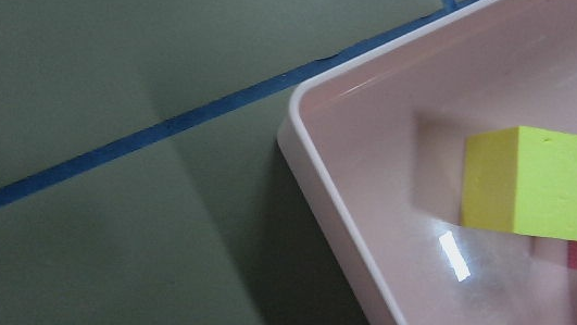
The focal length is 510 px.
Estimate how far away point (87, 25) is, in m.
0.307
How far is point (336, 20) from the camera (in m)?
0.342
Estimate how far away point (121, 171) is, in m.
0.304
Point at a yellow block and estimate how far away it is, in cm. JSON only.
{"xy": [534, 180], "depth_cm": 29.3}
